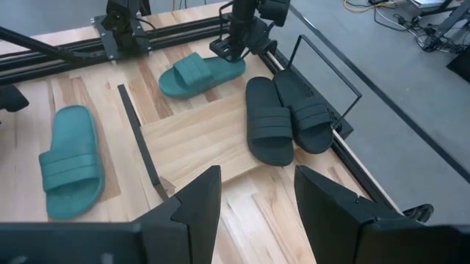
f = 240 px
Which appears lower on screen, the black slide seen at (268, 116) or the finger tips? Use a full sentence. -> The finger tips are lower in the photo.
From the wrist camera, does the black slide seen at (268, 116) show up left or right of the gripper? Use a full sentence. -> In the photo, the black slide seen at (268, 116) is found to the right of the gripper.
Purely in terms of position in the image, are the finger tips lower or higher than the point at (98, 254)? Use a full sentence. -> In the image, the finger tips appear higher than the point at (98, 254).
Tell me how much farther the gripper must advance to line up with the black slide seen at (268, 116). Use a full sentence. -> Looking down the gripper's axis, the fingertips are behind the black slide seen at (268, 116) by 39.7 cm.
